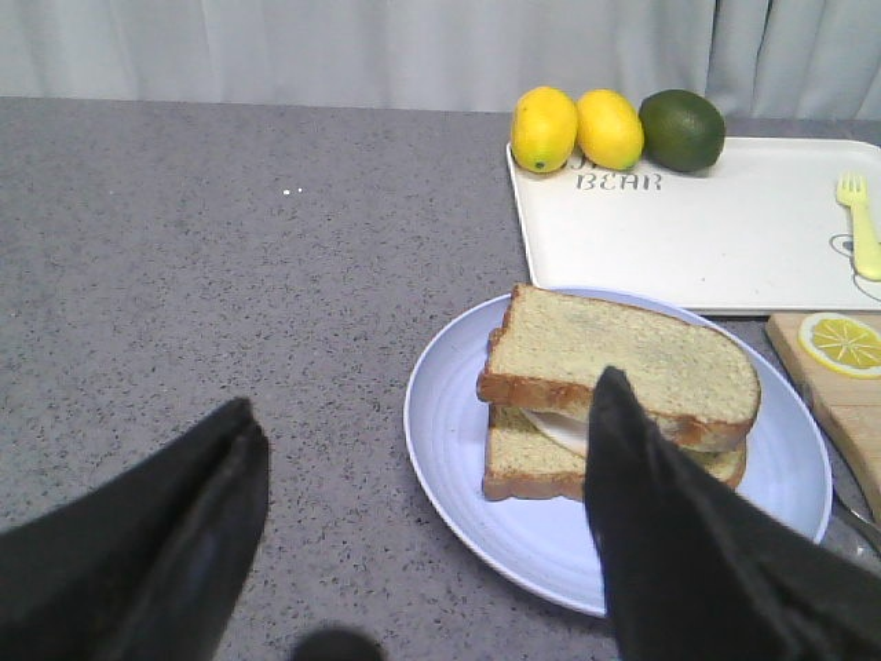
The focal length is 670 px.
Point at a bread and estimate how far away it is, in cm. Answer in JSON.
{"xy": [690, 372], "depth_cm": 36.4}
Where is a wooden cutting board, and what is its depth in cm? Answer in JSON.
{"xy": [843, 402], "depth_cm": 40.4}
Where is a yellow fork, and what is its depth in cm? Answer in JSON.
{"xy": [851, 192], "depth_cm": 60.8}
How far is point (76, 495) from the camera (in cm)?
36.0
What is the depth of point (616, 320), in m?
0.404
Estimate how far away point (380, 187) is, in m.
0.612
